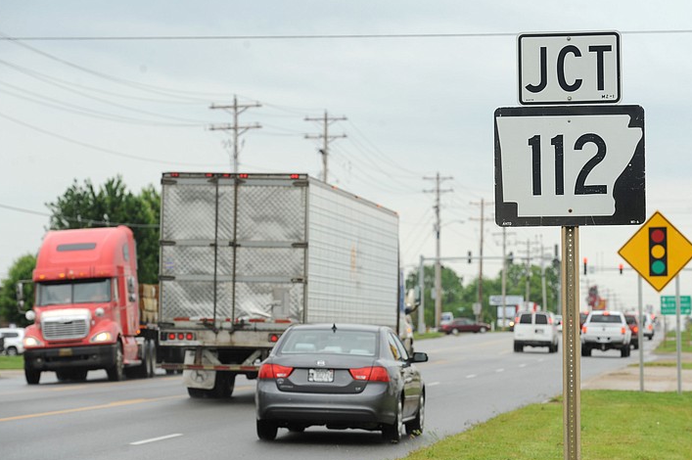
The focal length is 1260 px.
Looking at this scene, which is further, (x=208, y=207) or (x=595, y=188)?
(x=208, y=207)

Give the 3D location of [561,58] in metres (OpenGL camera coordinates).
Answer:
(1.14, 0.91, -6.64)

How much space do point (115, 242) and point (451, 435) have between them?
17.3 meters

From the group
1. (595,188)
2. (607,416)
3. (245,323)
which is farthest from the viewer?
(245,323)

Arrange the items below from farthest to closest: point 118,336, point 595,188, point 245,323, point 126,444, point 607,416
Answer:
point 118,336
point 245,323
point 607,416
point 126,444
point 595,188

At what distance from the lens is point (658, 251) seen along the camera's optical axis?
2245 cm

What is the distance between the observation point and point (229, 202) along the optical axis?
2340 centimetres

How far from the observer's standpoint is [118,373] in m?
33.1

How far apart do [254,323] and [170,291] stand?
1.76 metres

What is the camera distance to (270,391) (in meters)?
15.7

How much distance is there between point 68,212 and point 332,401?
57.3 m

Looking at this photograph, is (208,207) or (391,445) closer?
(391,445)

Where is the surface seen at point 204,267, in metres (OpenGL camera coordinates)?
(-2.65, -0.71, -23.59)

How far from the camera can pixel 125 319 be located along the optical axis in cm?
3338

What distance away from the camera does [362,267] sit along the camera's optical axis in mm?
28261

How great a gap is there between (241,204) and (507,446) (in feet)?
32.8

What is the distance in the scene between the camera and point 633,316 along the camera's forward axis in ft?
234

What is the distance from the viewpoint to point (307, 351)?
16.3 metres

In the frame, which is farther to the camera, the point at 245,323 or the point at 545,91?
the point at 245,323

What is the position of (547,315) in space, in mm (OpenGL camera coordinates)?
(9559, -4061, -59599)

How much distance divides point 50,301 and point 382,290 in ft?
28.6

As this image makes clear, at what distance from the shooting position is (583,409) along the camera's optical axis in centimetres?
2106

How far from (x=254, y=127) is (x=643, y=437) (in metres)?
50.9
